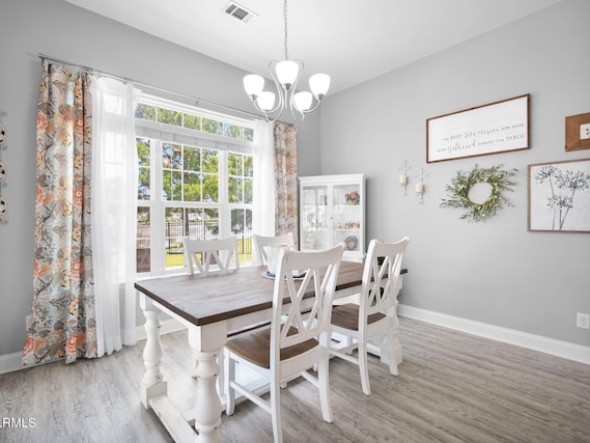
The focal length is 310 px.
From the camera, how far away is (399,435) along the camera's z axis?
5.41 ft

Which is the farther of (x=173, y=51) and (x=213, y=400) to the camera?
(x=173, y=51)

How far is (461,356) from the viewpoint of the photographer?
2627 mm

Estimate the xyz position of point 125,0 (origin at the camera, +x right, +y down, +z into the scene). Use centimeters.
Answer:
(-138, -180, 248)

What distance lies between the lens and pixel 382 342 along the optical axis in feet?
8.63

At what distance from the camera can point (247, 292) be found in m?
1.73

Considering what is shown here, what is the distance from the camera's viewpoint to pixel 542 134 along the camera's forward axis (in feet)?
9.09

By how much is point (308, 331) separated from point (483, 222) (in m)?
2.37

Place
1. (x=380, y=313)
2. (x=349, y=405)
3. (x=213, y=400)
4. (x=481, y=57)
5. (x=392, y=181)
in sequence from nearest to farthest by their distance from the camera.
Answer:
(x=213, y=400) → (x=349, y=405) → (x=380, y=313) → (x=481, y=57) → (x=392, y=181)

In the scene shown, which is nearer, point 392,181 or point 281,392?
point 281,392

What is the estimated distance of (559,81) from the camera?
268 cm

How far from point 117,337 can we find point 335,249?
2163 millimetres

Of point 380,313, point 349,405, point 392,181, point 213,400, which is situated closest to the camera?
point 213,400

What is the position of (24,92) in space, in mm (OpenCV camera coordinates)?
(-2070, -983, 2297)

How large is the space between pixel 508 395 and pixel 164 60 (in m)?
3.96

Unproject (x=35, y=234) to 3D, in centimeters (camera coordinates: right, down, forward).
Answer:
(-197, 10, 228)

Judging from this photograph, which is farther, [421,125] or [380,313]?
[421,125]

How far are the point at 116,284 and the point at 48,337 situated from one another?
0.59 metres

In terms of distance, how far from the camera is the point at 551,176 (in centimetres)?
270

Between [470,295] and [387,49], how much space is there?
8.86 ft

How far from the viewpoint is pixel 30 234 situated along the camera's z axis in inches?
91.5

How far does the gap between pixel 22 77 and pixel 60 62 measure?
0.29 m

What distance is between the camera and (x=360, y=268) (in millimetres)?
2485
